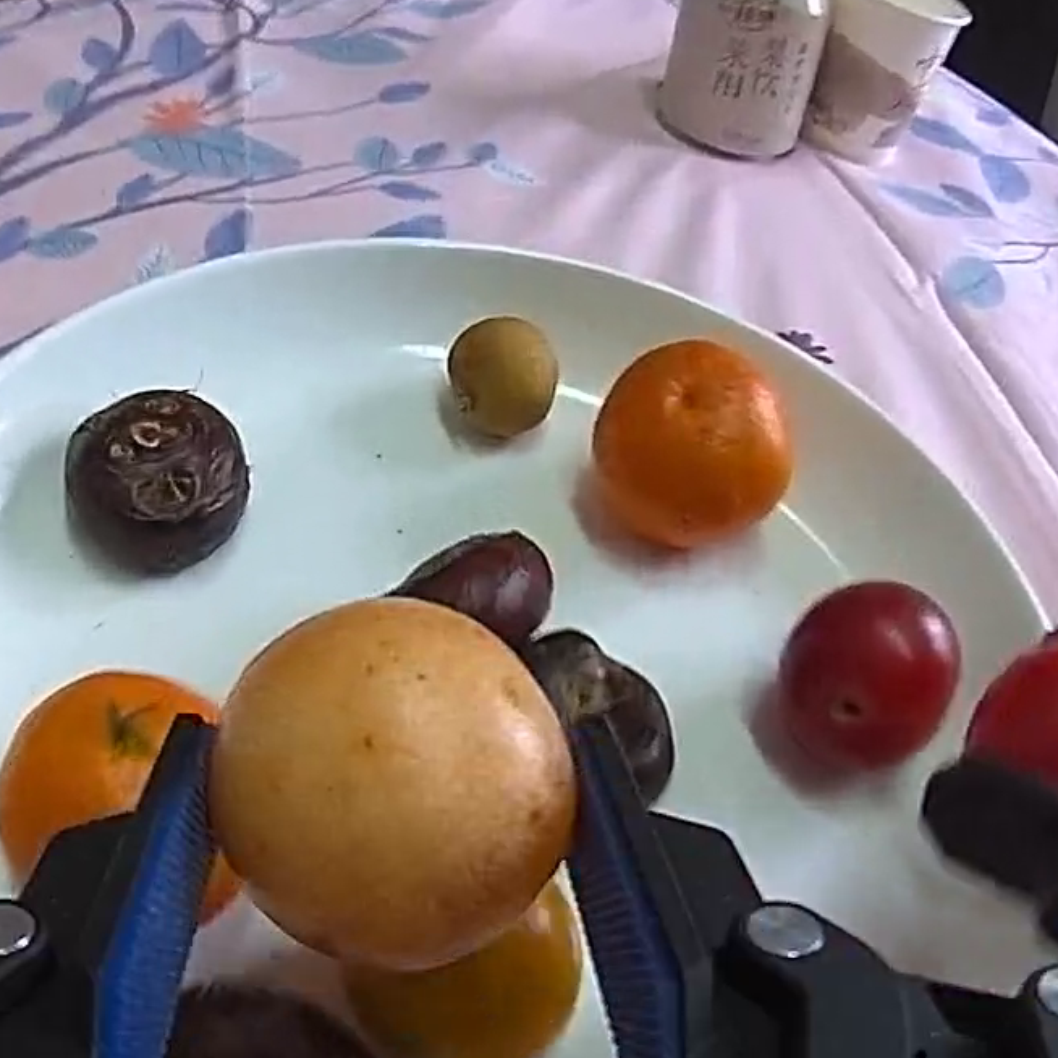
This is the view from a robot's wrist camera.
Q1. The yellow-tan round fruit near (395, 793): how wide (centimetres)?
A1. Approx. 3.9 centimetres

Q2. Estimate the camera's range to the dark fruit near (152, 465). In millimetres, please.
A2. Approx. 205 millimetres

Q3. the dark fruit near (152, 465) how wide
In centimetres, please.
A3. Approx. 3.9 centimetres

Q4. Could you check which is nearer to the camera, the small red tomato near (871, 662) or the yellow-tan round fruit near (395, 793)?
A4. The yellow-tan round fruit

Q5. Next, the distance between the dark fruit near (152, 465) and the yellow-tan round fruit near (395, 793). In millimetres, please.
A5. Approx. 122 millimetres

